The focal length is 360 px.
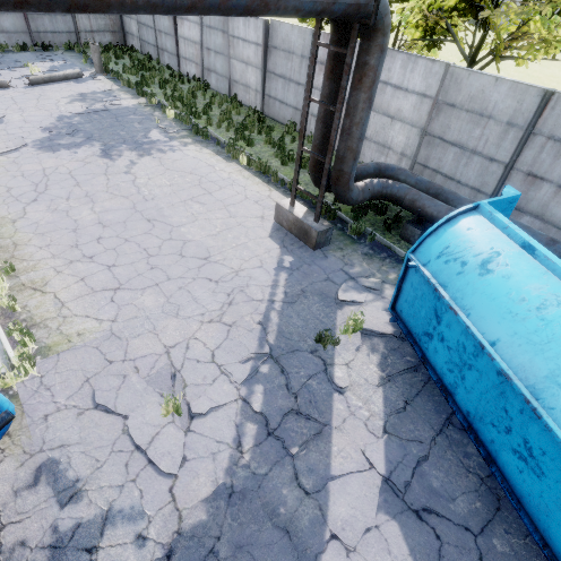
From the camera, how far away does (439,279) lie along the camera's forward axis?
19.0ft

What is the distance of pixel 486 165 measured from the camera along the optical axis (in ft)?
36.7

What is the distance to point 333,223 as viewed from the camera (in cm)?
1096

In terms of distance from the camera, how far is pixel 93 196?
421 inches

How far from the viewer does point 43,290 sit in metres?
7.47

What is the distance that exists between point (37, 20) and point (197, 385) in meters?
29.8

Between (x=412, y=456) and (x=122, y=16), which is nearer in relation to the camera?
(x=412, y=456)

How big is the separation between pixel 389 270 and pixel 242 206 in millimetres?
4759

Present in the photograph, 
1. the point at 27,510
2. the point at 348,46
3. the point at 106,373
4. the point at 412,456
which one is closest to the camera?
the point at 27,510

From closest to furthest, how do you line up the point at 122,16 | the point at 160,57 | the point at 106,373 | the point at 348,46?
the point at 106,373
the point at 348,46
the point at 160,57
the point at 122,16

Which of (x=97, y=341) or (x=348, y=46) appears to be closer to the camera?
(x=97, y=341)

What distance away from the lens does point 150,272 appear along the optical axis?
8.33m

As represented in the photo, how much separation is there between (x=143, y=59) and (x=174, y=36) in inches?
132

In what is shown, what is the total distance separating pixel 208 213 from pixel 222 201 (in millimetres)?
812

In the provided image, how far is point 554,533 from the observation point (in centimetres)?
415

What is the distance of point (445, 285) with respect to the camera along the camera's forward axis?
18.6 feet

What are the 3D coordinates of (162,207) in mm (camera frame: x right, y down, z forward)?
(-3485, -2101, 10614)

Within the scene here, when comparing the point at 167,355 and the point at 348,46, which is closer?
the point at 167,355

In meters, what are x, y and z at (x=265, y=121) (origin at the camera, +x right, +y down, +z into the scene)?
(-0.75, -7.24, 17.21)

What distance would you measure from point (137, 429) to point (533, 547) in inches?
226

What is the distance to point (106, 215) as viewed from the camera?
32.7ft

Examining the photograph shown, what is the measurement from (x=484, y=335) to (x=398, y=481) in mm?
2417

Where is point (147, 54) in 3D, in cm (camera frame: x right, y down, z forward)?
(-899, -1503, 2499)
